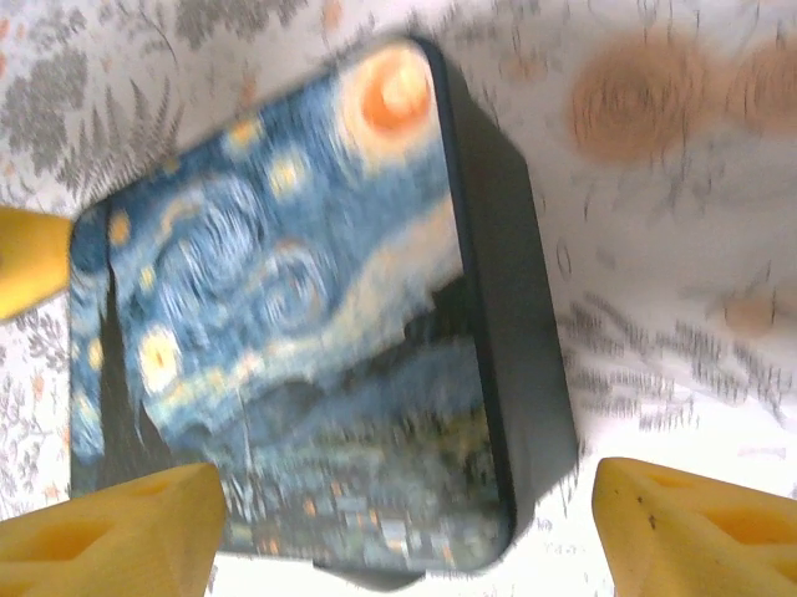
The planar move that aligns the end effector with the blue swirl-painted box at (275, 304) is 3.5 cm left and 1.4 cm up.
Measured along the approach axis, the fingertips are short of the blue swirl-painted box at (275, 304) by 5.0 cm.
